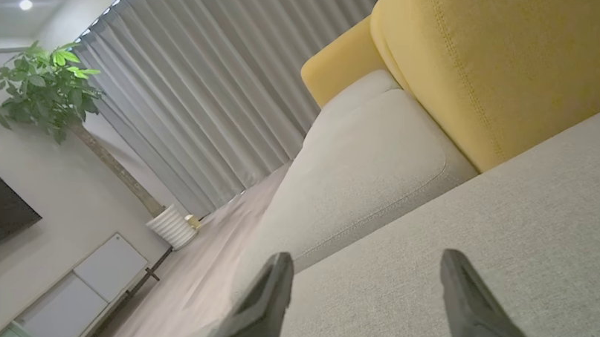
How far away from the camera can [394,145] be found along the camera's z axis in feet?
2.684

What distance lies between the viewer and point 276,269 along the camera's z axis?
100 millimetres

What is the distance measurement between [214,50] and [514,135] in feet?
12.563

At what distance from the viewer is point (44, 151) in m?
3.488

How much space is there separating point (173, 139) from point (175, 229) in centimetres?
111.2

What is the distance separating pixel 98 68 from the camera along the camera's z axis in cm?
427.9

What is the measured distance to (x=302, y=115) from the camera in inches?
158.72

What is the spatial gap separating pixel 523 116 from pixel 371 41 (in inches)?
95.51

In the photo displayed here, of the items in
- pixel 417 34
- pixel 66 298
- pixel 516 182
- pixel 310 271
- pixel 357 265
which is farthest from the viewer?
pixel 66 298

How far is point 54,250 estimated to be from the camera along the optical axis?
2984 mm

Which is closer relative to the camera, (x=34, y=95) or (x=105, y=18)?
(x=34, y=95)

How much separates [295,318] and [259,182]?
3.934 m

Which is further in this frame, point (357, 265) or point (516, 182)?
point (357, 265)

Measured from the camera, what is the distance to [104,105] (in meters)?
4.386

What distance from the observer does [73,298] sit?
2.439 m

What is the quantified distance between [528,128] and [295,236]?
459 mm

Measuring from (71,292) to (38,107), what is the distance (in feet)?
5.576

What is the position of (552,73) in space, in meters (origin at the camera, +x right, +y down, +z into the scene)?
(0.342, -0.134, 0.475)

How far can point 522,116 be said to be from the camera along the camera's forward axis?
0.504 meters

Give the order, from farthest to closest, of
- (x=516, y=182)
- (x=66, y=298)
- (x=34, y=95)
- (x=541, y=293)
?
(x=34, y=95) > (x=66, y=298) > (x=516, y=182) > (x=541, y=293)

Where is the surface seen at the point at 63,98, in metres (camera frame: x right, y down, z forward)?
(-1.939, -0.557, 3.480)

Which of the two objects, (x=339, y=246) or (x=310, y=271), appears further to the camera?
(x=339, y=246)

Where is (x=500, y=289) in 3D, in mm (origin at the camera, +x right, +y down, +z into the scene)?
(148, 87, 242)
